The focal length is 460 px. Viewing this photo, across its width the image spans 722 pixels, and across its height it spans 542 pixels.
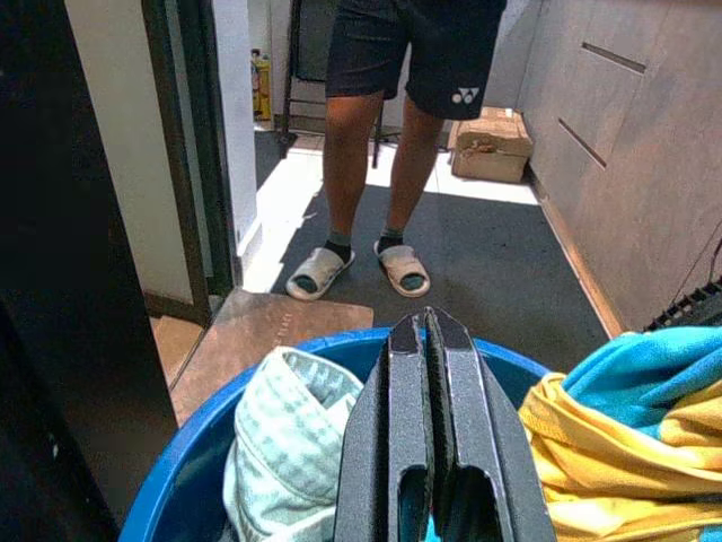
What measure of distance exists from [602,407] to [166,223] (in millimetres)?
874

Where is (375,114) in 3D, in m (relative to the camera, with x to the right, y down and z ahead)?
(0.024, -0.329, 0.977)

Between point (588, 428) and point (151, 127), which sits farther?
point (151, 127)

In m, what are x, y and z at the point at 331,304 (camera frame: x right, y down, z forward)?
(-0.079, 0.083, 1.103)

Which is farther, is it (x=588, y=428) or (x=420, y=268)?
(x=420, y=268)

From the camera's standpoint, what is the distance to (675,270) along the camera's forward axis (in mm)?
897

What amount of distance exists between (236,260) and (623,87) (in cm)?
107.9

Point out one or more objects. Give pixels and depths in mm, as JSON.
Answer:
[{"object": "pale green checked cloth", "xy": [283, 434], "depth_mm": 242}]

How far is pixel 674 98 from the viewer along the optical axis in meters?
0.97

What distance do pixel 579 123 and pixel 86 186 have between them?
1478mm

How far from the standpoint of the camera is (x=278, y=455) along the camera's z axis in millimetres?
238

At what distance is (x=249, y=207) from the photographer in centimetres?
117.6

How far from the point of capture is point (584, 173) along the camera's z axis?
52.59 inches

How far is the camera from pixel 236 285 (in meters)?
1.14

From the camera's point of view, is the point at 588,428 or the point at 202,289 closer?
the point at 588,428

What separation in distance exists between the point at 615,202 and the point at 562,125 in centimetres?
48.6

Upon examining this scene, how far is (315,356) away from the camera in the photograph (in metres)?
0.30

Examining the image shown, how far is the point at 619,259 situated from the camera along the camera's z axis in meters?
1.11
